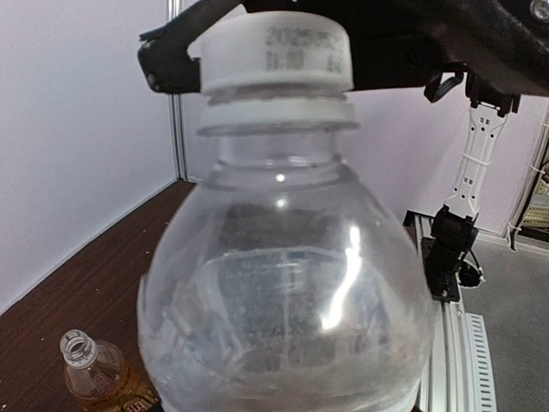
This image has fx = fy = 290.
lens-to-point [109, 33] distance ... 19.6 inches
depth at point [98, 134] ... 22.0 inches
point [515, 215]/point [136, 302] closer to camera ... Point [136, 302]
